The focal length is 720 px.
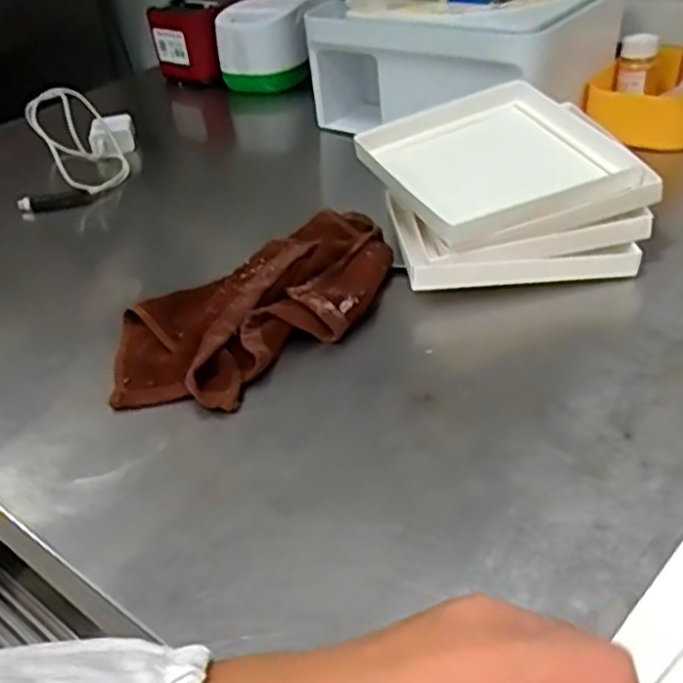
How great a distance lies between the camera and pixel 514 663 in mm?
265

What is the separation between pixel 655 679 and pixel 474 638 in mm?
103

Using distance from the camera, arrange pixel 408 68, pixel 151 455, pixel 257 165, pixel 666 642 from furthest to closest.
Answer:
pixel 257 165
pixel 408 68
pixel 151 455
pixel 666 642

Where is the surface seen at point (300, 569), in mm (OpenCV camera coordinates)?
(-22, 124, 393)

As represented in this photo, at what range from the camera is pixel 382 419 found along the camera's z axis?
18.82 inches

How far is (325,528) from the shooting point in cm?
40.7

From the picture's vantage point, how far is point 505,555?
0.387m

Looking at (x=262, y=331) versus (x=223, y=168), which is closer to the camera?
(x=262, y=331)

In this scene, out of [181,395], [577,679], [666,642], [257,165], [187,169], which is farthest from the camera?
[187,169]

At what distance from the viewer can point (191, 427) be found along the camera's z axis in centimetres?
49.2

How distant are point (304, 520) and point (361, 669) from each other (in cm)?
13.9

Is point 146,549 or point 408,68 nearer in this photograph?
point 146,549

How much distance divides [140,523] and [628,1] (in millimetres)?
782

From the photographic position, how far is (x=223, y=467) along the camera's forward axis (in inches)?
17.43

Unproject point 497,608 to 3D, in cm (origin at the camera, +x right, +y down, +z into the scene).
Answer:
(6.2, 10.7, 29.0)

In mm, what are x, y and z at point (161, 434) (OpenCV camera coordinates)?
(-120, 62, 483)

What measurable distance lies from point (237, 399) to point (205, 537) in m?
0.123

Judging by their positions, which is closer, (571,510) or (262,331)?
(571,510)

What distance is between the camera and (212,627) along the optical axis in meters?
0.377

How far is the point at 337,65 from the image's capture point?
86.3 cm

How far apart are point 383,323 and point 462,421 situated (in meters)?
0.140

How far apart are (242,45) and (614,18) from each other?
1.629 feet

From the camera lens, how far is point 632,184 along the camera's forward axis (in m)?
0.574
